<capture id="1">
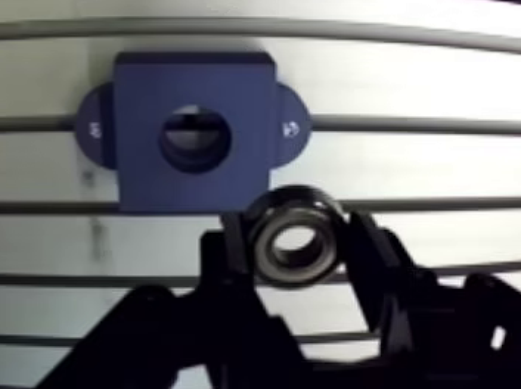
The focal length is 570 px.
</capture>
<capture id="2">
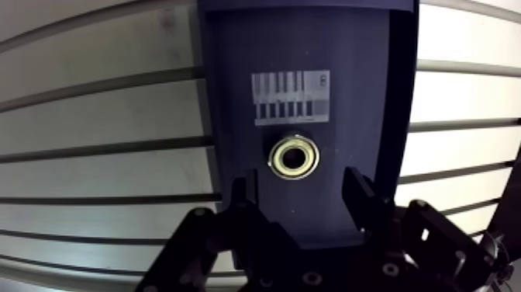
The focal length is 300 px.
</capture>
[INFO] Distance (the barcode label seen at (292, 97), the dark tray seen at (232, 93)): 4 cm
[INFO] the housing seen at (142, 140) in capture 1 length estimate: 12 cm
